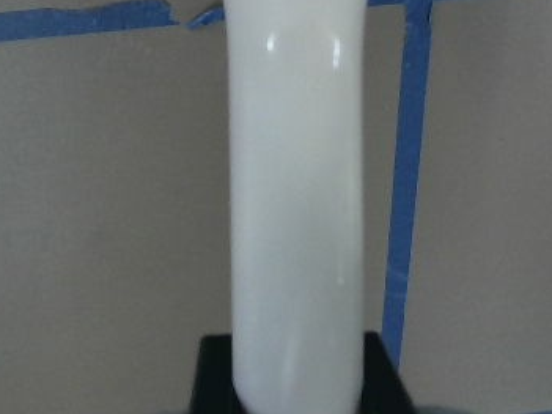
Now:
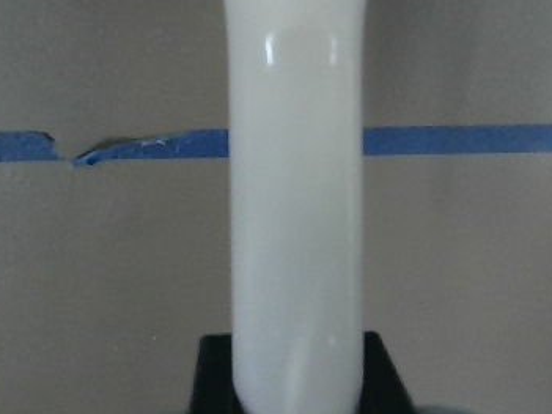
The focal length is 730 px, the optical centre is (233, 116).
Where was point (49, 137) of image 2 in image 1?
[166, 2]
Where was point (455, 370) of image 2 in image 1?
[533, 202]
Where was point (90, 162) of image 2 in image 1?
[204, 24]
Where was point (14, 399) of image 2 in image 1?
[140, 257]
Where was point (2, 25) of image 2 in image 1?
out of view
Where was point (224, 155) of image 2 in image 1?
hidden
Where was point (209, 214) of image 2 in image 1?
hidden
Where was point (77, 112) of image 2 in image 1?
out of view
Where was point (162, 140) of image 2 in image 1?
out of view
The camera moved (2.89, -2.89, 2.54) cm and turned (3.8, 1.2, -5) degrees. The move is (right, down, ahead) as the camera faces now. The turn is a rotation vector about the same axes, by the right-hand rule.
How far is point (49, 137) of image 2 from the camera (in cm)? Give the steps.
In image 1: (166, 2)
Lens distortion: small
Without the rotation = (166, 2) rotated by (-3.8, -1.2, 5) degrees = (159, 45)
Shift in x = 159 - 49 = 110 px
Pixels from centre = 159 - 233 = -74 px
Depth = (focal length × move right - pixels from centre × move ahead) / shift = (730 × 2.89 - (-74) × 2.54) / 110 = (2109.7 - (-187.96)) / 110 = 2297.66 / 110 = 20.9 cm
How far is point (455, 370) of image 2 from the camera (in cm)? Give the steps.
In image 1: (533, 202)
Lens distortion: small
Without the rotation = (533, 202) rotated by (-3.8, -1.2, 5) degrees = (508, 276)
Shift in y = 276 - 370 = -94 px
Pixels from centre = 276 - 116 = 160 px
Depth = (focal length × move down - pixels from centre × move ahead) / shift = (730 × (-2.89) - 160 × 2.54) / (-94) = (-2109.7 - 406.4) / (-94) = -2516.1 / (-94) = 26.8 cm
